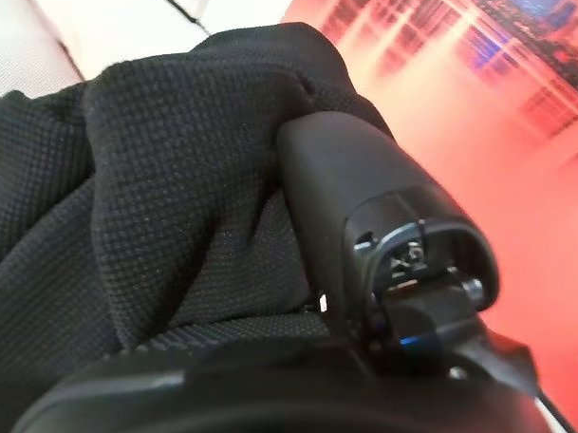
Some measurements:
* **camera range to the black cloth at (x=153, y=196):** 6 centimeters
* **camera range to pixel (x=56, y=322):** 7 centimeters
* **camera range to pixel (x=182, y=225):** 7 centimeters
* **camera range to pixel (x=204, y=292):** 8 centimeters
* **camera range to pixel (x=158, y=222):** 6 centimeters
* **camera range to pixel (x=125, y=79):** 6 centimeters
